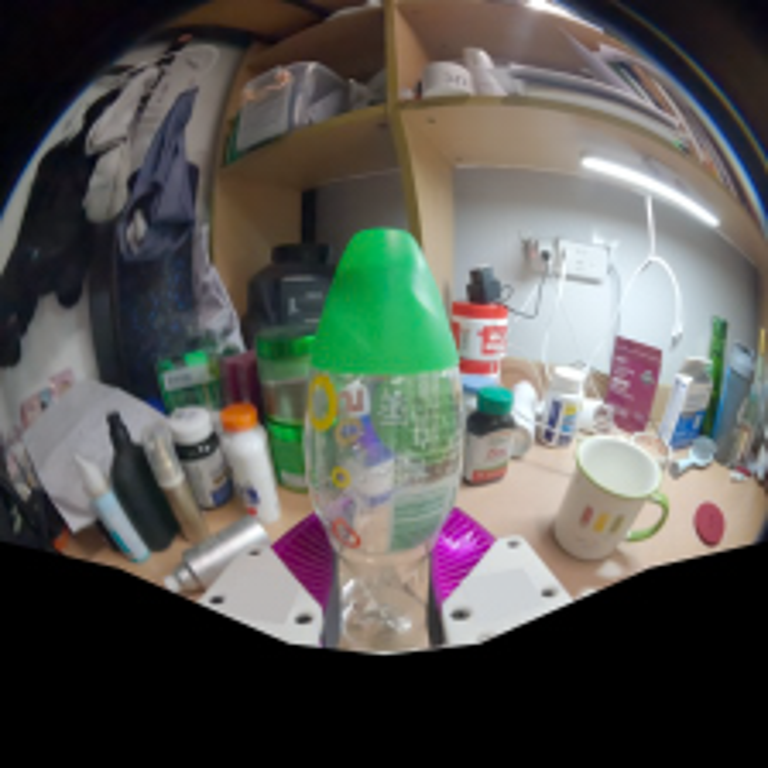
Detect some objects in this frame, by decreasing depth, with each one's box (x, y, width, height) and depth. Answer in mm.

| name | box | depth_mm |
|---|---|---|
| red round lid | [453, 302, 54, 17] | 454 |
| red and white container | [453, 302, 54, 61] | 449 |
| dark bottle with green cap | [463, 387, 51, 96] | 298 |
| green plastic jar | [267, 418, 42, 76] | 288 |
| green plastic jar | [254, 329, 61, 96] | 262 |
| white bottle with orange cap | [219, 405, 62, 120] | 242 |
| white mug | [552, 435, 117, 124] | 228 |
| silver metal bottle | [165, 518, 106, 75] | 159 |

